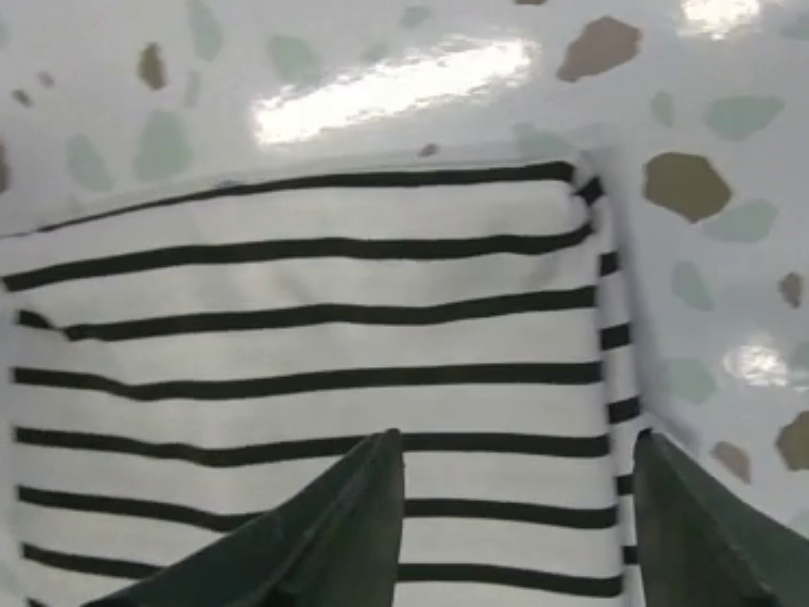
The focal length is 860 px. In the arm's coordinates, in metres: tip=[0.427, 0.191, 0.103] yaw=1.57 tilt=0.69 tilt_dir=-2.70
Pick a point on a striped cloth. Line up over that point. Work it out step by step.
Striped cloth: at (214, 338)
Spot straight below the gripper: (623, 344)
Offset right in the picture ≈ -0.127 m
Offset up in the picture ≈ -0.009 m
Picture right, in the arm's axes = (cos(yaw), sin(yaw)) = (cos(1.57), sin(1.57)) = (0.001, 1.000)
Picture up, in the arm's axes = (-sin(yaw), cos(yaw)) = (-1.000, 0.001)
Move = offset right × picture right + offset up × picture up = -0.127 × (0.001, 1.000) + (-0.009) × (-1.000, 0.001) = (0.009, -0.127) m
Target = tip + move = (0.427, 0.191) + (0.009, -0.127) = (0.436, 0.064) m
Length of the move = √(0.009² + (-0.127)²) = 0.127 m
Lined up to begin with (within 0.02 m)? 0.127 ≥ 0.02, so no
